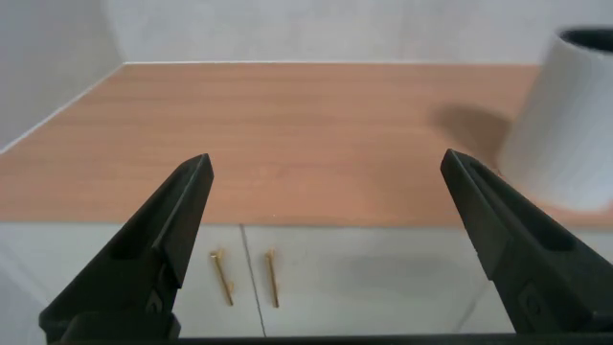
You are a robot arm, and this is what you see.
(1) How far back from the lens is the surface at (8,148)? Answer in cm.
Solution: 53.3 cm
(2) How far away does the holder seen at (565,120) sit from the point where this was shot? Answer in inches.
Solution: 14.8 in
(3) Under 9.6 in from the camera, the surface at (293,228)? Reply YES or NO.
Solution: NO
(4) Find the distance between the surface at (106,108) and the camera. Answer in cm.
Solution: 64.6 cm
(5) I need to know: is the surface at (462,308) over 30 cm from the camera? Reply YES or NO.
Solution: YES
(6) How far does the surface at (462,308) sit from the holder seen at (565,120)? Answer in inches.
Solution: 16.6 in
